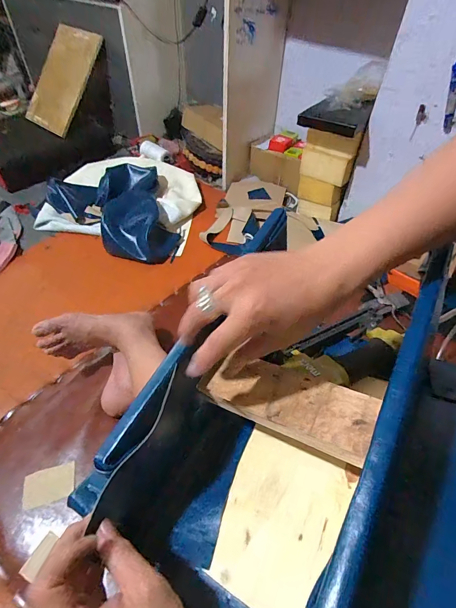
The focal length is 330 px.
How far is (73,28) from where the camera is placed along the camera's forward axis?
46.89 inches

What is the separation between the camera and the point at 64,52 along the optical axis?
1224 mm

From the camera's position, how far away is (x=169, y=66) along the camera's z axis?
1248 millimetres

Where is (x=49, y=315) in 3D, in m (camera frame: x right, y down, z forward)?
(-0.467, 0.030, 0.865)

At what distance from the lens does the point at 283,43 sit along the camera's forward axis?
1.017m

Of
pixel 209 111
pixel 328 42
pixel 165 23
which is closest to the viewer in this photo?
pixel 328 42

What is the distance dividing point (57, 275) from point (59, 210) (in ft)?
0.814

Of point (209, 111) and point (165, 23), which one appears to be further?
point (209, 111)

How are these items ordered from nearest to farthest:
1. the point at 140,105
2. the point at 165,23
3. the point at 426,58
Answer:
the point at 426,58
the point at 165,23
the point at 140,105

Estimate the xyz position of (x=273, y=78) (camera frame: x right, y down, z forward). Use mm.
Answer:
(150, -746, 1090)

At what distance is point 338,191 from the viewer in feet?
3.247

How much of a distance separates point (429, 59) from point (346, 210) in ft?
1.309

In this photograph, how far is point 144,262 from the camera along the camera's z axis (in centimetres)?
95.9

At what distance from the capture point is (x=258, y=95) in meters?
1.124

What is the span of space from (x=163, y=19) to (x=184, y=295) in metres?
0.926

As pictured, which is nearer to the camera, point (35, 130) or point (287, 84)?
point (287, 84)

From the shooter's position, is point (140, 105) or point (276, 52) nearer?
point (276, 52)

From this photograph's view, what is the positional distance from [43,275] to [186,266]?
40.9 centimetres

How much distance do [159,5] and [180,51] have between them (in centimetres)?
13.1

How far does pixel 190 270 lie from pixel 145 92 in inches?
37.12

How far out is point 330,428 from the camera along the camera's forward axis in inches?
12.01

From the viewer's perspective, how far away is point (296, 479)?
1.169 feet

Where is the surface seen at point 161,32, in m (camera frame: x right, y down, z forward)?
(-0.223, -0.905, 1.101)
